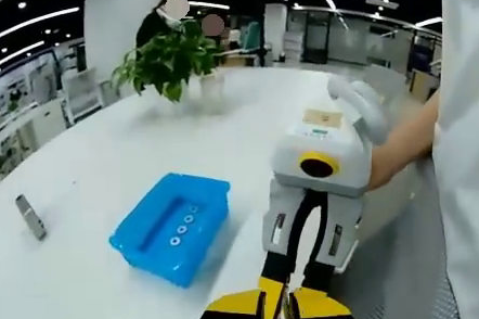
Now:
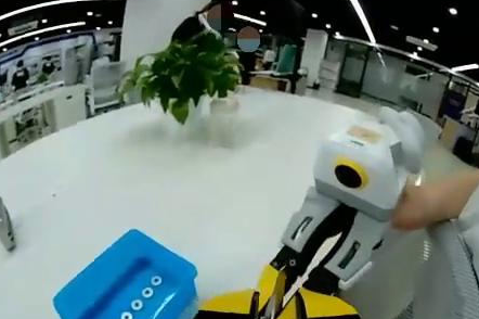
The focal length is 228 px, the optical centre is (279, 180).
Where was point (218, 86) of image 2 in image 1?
[203, 65]
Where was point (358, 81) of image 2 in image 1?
[323, 48]
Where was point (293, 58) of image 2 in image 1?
[258, 33]
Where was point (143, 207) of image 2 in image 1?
[164, 167]
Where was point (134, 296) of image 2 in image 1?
[178, 224]
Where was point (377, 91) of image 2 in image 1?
[344, 55]
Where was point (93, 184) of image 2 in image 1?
[111, 164]
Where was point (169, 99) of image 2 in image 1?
[163, 83]
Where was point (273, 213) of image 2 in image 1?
[272, 151]
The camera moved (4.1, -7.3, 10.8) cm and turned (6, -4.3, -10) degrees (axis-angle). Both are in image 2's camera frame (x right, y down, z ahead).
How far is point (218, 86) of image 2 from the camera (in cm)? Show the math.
In image 1: (203, 65)
Lens distortion: too large to triangulate
Depth by eye: about 60.0 cm
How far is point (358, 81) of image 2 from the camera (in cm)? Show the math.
In image 1: (323, 48)
Lens distortion: too large to triangulate
Depth by eye: about 508.1 cm
